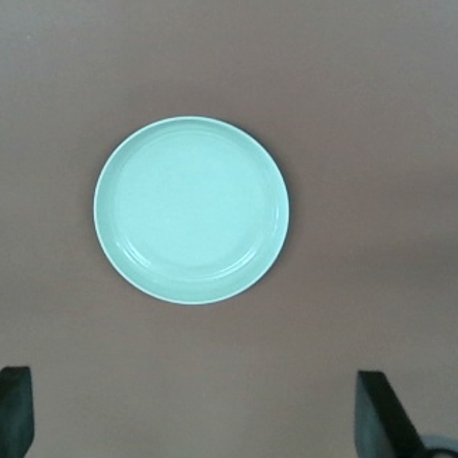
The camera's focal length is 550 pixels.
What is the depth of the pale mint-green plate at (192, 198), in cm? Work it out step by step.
Physical size ~ 19.8 cm
Edges: (94, 210), (288, 210)
Apparent size = 288 - 94 = 194 px
Depth = focal length * physical size / apparent size = 550 * 19.8 / 194 = 56.1 cm
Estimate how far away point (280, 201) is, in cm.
56.0
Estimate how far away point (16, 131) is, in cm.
56.9
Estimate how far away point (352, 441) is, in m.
0.64
